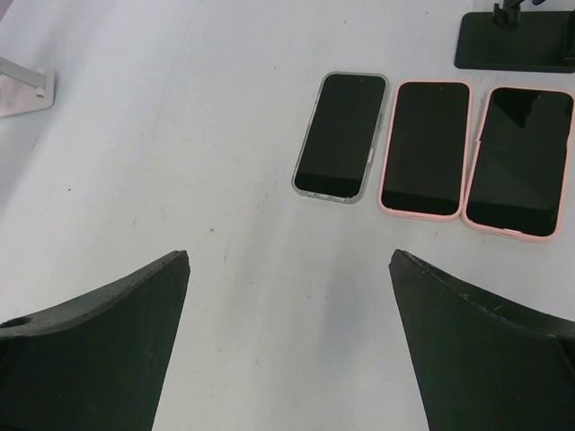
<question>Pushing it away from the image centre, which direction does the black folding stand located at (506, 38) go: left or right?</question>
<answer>Right</answer>
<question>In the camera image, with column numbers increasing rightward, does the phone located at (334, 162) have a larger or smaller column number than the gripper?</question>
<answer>Larger</answer>
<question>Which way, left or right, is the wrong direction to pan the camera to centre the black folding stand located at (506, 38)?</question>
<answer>Left</answer>
